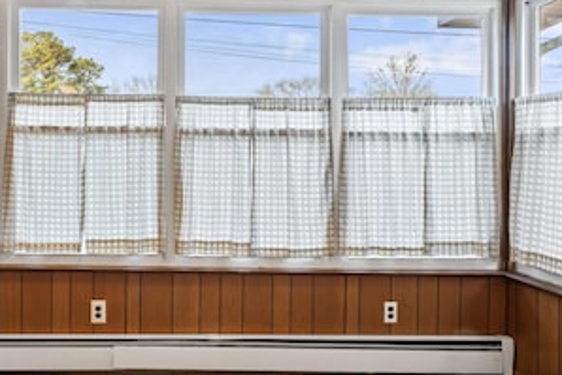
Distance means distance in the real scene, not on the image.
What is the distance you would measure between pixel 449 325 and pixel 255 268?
1.17 meters

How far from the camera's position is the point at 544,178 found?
3.36 m

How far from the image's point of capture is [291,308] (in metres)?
3.58

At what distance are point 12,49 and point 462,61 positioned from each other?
8.69 feet

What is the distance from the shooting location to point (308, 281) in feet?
11.8

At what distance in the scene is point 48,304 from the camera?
3.37 metres

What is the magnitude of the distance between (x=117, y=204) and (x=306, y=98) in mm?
1244

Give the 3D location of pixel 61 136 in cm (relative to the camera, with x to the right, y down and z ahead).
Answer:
(-125, -29, 331)

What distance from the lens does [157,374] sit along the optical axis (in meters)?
3.42

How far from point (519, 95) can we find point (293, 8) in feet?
4.50

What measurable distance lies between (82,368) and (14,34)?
1955mm

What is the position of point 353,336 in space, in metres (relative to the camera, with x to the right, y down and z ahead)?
(0.40, 0.85, 3.62)

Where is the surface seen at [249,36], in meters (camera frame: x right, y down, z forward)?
(-0.19, -0.89, 3.56)

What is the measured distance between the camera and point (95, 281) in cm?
340

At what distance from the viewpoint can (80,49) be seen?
3.39 m

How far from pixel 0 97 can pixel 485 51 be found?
2.85m

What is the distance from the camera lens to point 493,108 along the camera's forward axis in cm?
369

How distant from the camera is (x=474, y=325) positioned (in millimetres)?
3739
